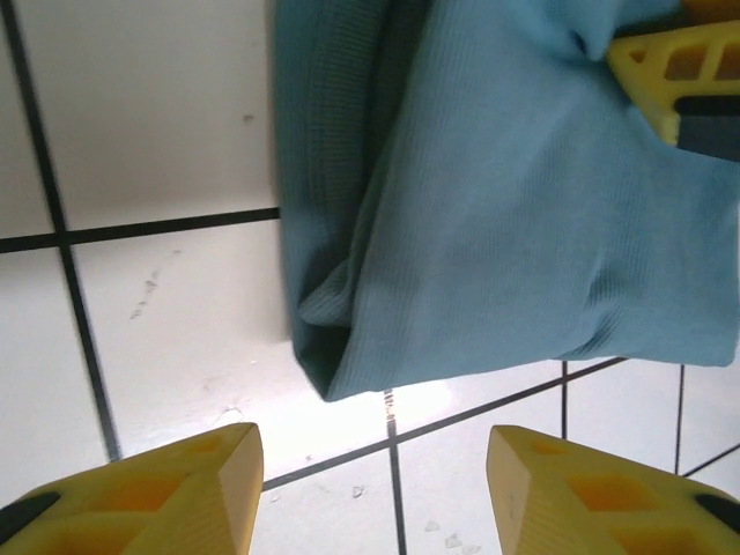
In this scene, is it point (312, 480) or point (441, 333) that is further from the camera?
point (312, 480)

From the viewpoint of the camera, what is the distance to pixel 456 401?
7.99 inches

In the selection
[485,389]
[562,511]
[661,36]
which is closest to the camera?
[562,511]

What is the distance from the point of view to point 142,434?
5.85 inches

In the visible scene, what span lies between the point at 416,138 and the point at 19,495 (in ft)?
0.52

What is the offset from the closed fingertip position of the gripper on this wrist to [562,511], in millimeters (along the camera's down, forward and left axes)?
(-3, -33, -25)

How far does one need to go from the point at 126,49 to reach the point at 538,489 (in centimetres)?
14.9

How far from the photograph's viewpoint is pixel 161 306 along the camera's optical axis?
5.71 inches

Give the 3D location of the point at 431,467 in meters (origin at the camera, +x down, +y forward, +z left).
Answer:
(0.084, 0.203, -0.029)

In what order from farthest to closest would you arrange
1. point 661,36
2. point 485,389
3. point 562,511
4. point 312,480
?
point 485,389 > point 312,480 > point 661,36 > point 562,511

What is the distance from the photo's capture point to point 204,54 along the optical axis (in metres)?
0.14

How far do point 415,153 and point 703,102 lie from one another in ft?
0.27

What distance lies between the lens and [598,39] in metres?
0.14

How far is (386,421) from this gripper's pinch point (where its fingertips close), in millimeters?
99

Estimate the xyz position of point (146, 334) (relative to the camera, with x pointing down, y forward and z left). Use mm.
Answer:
(17, 144, 70)

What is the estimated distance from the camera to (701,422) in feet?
0.96

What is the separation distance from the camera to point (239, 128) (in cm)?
14.6

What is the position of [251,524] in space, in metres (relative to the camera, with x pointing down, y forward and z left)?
(0.047, 0.087, 0.022)

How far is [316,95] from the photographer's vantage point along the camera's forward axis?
148 mm

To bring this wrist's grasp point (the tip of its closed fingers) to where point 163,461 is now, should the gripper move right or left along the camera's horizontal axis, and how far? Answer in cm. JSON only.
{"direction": "left", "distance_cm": 3.4}

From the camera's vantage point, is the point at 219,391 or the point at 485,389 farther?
the point at 485,389

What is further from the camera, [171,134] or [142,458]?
[171,134]

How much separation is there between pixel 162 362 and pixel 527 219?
0.432ft

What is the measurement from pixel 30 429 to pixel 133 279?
0.05 metres

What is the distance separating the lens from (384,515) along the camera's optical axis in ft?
0.64

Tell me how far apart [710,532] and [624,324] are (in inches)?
5.64

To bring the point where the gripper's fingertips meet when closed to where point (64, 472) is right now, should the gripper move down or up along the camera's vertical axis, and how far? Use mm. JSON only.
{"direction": "down", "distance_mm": 26}
